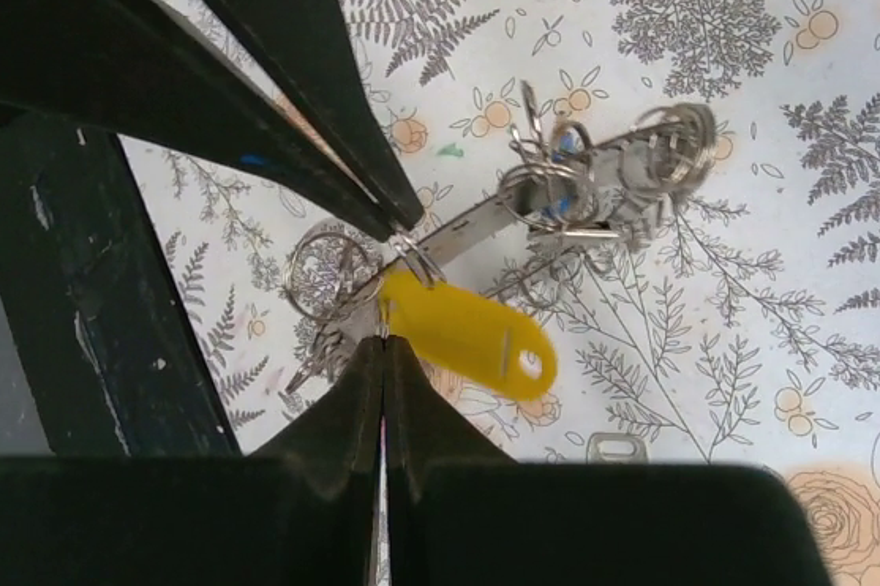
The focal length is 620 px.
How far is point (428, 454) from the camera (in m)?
0.079
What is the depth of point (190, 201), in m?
0.345
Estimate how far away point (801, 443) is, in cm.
24.2
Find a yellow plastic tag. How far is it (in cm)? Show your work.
Position in the image: (470, 334)
Opposite edges: (379, 294), (557, 373)
Apparent size = √((557 − 379)² + (373 − 294)²) = 195 px
Actual size ≈ 4.5 cm
Depth = focal length × actual size ÷ apparent size = 620 × 4.5 ÷ 195 = 14.3 cm
